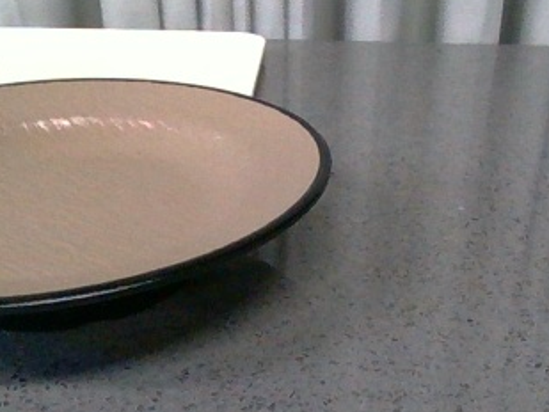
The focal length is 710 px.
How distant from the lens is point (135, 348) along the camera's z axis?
256mm

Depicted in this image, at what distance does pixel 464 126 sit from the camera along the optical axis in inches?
19.26

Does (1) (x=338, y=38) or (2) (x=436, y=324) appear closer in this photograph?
(2) (x=436, y=324)

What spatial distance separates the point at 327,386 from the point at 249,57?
43.7 cm

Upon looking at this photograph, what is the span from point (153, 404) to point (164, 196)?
0.119 meters

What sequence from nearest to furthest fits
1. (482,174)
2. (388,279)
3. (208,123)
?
1. (388,279)
2. (208,123)
3. (482,174)

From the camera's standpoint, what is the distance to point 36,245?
0.284m

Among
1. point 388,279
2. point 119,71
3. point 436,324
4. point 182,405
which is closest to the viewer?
point 182,405

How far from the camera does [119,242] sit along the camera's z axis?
284 mm

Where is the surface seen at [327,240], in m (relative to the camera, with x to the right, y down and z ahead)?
(0.025, 0.017, 0.335)

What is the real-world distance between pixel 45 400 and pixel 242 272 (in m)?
0.104

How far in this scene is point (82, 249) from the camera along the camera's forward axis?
0.921 ft

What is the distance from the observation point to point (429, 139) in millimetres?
463

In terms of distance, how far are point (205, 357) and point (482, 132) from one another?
0.299 meters

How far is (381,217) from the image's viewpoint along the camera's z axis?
14.08 inches

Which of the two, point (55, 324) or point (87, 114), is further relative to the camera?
point (87, 114)

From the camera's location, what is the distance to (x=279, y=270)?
30.8 cm

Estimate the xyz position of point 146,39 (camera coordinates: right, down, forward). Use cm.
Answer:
(-11.9, -15.5, 69.1)

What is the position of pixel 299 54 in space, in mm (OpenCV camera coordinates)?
(24, -139, 674)

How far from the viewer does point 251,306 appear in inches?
11.11

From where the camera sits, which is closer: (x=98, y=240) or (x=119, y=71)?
(x=98, y=240)

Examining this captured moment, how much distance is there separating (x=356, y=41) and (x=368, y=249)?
0.437 meters

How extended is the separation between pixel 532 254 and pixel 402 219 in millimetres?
66
